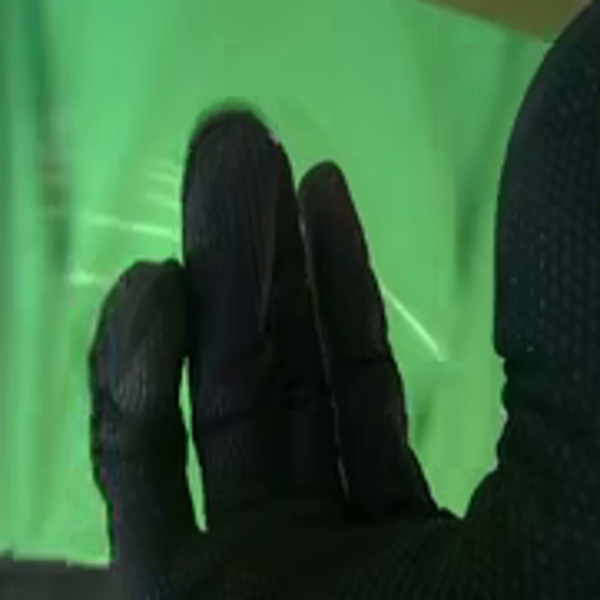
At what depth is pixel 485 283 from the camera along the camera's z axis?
126.3cm

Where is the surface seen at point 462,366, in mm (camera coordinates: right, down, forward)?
(544, 126, 1283)

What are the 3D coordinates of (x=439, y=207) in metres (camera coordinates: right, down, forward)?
(0.448, -0.169, 1.234)

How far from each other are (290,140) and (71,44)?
0.657 meters

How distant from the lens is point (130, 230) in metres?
1.142

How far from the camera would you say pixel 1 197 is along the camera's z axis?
106.6 centimetres

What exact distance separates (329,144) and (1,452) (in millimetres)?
1217

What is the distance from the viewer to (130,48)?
1.069 meters

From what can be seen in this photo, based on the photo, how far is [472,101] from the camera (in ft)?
3.893

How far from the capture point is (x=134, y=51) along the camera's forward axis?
1.071m

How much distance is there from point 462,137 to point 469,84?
9.0 cm

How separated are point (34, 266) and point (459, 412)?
1.401 meters

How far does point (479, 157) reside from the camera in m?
1.220

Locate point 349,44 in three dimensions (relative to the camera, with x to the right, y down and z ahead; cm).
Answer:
(14.5, -42.5, 112.0)

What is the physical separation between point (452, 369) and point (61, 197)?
50.92 inches

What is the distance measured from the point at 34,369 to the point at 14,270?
0.623 ft

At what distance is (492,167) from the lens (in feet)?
4.038

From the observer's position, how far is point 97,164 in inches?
43.44
